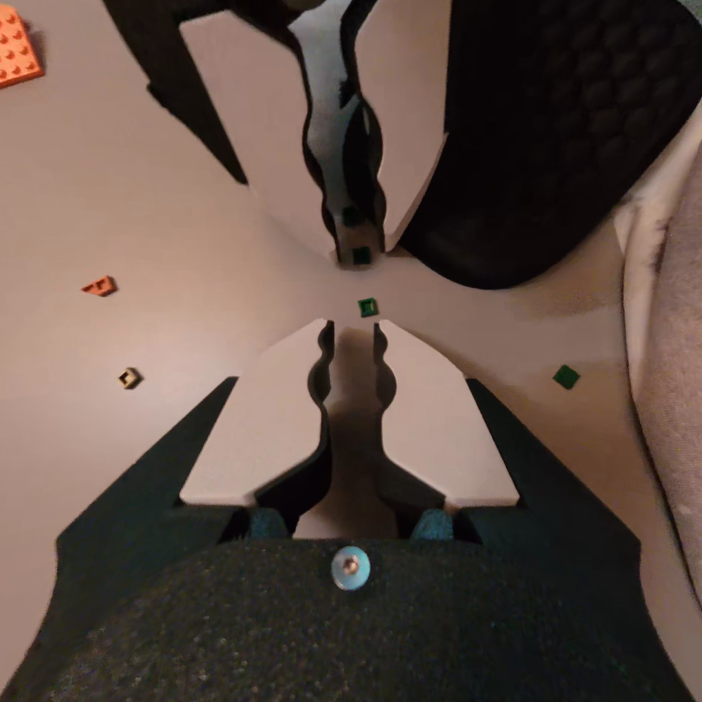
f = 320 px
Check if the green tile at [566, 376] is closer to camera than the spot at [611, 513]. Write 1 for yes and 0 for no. 0
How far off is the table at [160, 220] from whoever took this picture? 16.8 centimetres
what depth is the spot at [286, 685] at 3.9 centimetres
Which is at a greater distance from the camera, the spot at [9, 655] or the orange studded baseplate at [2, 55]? the orange studded baseplate at [2, 55]
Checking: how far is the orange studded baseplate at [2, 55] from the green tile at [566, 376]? 34.0 centimetres
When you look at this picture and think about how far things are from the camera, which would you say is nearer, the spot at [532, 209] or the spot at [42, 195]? the spot at [532, 209]
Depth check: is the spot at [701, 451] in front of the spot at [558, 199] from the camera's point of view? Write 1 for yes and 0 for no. 1
